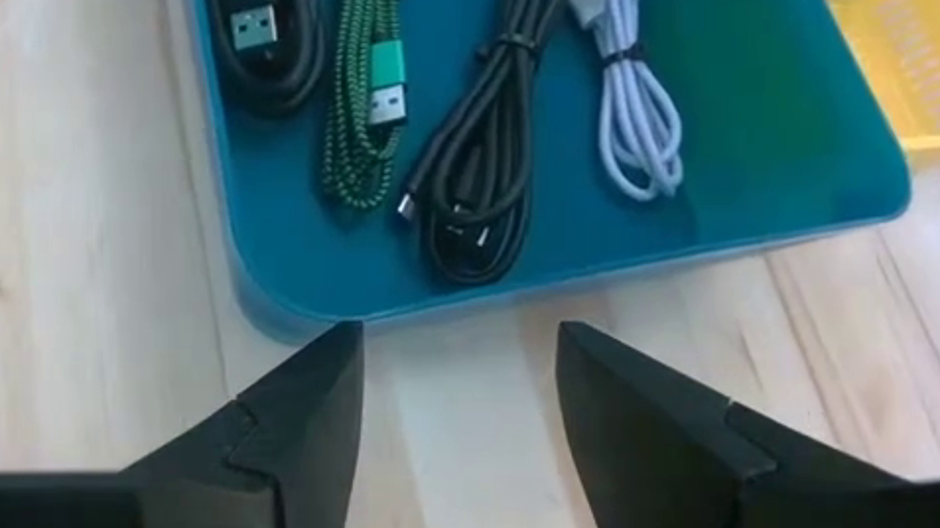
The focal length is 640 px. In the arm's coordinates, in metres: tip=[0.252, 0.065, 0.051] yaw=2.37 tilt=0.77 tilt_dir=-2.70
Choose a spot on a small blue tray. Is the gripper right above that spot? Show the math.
Small blue tray: at (797, 170)
Spot straight below the gripper: (353, 389)
Error right in the picture ≈ 0.136 m
Error up in the picture ≈ 0.071 m
Picture right, in the arm's axes = (cos(yaw), sin(yaw)) = (cos(2.37), sin(2.37)) = (-0.717, 0.697)
Picture up, in the arm's axes = (-sin(yaw), cos(yaw)) = (-0.697, -0.717)
Move = error right × picture right + error up × picture up = 0.136 × (-0.717, 0.697) + 0.071 × (-0.697, -0.717) = (-0.147, 0.044) m
Goal = tip + move = (0.252, 0.065) + (-0.147, 0.044) = (0.105, 0.109) m
Distance to move = √((-0.147)² + 0.044²) = 0.153 m
Lined up (within 0.02 m)? 0.153 ≥ 0.02, so no
